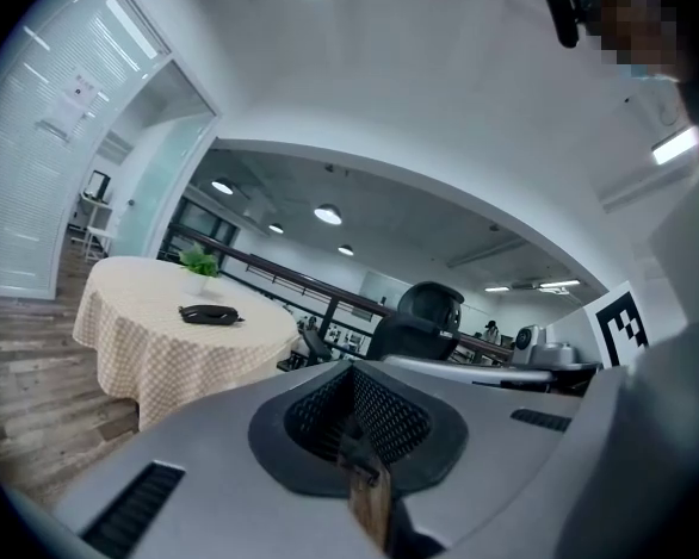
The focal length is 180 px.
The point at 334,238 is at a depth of 6.577m.
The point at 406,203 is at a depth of 3.926m.
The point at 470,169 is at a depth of 1.248m.
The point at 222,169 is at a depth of 3.716m.
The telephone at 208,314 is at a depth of 0.474m.
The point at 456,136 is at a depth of 1.250m.
